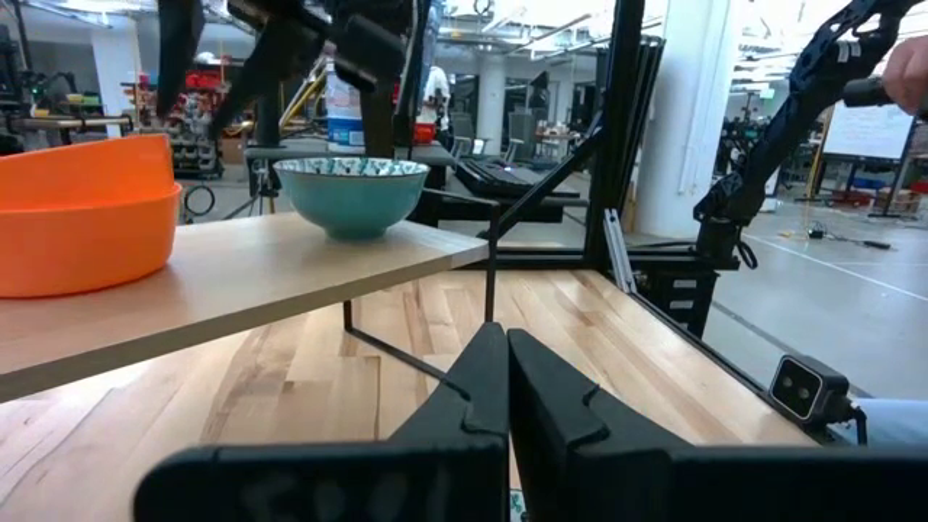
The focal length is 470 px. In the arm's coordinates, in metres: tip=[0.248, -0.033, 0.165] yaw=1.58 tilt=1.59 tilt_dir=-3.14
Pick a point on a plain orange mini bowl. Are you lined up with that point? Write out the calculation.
Plain orange mini bowl: pixel (97, 181)
Going straight down, the gripper lands: below the picture
Gap right in the picture ≈ -0.218 m
Gap up in the picture ≈ 0.163 m
Picture right, in the arm's axes = (cos(yaw), sin(yaw)) = (cos(1.58), sin(1.58)) = (-0.009, 1.000)
Picture up, in the arm's axes = (-sin(yaw), cos(yaw)) = (-1.000, -0.009)
Move = gap right × picture right + gap up × picture up = -0.218 × (-0.009, 1.000) + 0.163 × (-1.000, -0.009) = (-0.161, -0.219) m
New position = tip + move = (0.248, -0.033) + (-0.161, -0.219) = (0.087, -0.252) m
Length of the move = √((-0.161)² + (-0.219)²) = 0.272 m
Lined up (within 0.02 m)? 0.272 ≥ 0.02, so no
